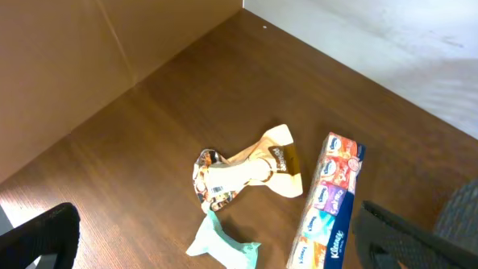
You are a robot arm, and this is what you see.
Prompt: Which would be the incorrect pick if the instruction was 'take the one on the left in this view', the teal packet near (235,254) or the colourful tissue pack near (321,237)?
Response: the colourful tissue pack

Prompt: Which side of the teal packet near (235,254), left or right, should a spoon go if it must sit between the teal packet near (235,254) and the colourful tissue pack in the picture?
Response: right

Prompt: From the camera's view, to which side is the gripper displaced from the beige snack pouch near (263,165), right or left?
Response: left

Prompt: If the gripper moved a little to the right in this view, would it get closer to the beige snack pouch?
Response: yes

